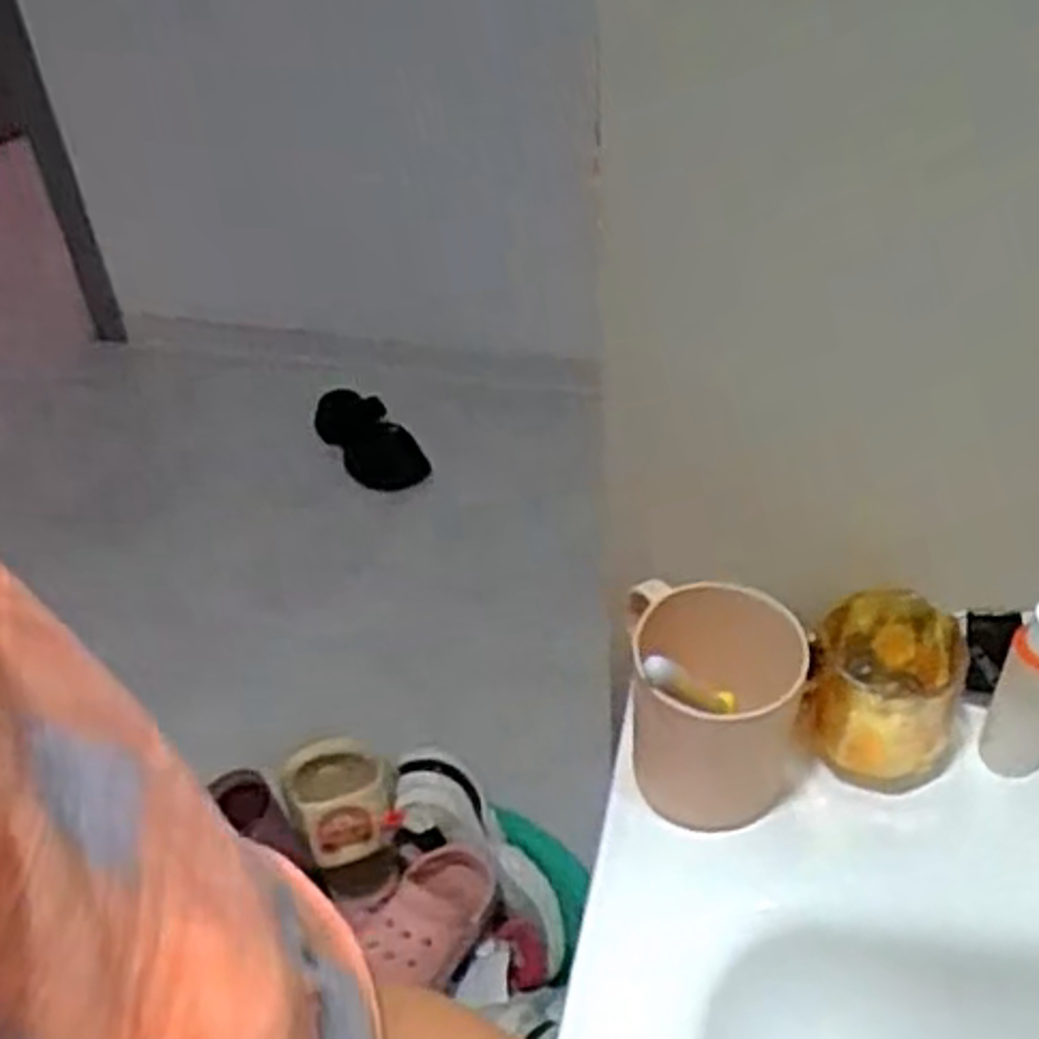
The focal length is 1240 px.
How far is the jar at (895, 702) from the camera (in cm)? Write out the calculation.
Edges: (885, 588), (885, 789)
Physical size ≈ 11.0 cm
Apparent size = 789 - 588 = 201 px
Distance from the camera = focal length · physical size / apparent size = 1240 · 11.0 / 201 = 67.9 cm
